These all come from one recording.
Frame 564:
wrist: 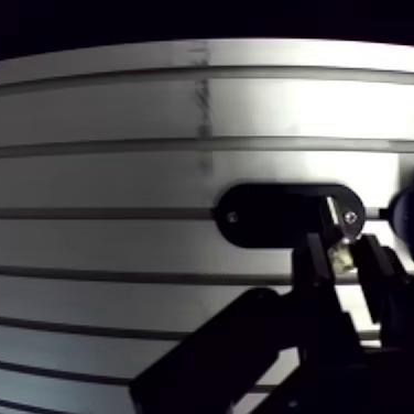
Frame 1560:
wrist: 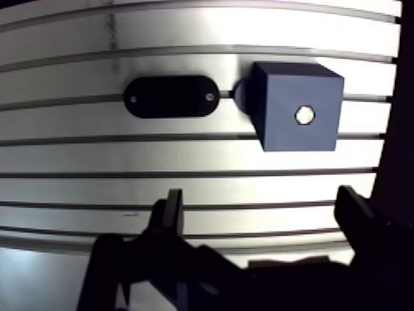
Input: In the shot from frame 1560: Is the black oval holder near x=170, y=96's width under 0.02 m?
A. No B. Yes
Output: A
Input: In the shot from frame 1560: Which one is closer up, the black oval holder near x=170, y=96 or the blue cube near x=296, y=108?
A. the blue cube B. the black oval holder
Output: A
